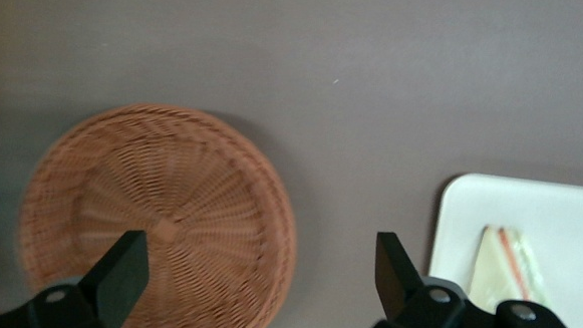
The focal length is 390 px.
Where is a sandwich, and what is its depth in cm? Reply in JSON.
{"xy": [506, 268], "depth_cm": 45.6}
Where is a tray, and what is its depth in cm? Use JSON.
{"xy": [561, 217], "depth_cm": 45.1}
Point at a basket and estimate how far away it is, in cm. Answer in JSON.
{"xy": [161, 207], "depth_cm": 44.2}
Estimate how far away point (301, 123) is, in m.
0.45
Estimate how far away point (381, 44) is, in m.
0.44
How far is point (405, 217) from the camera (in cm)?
45.5
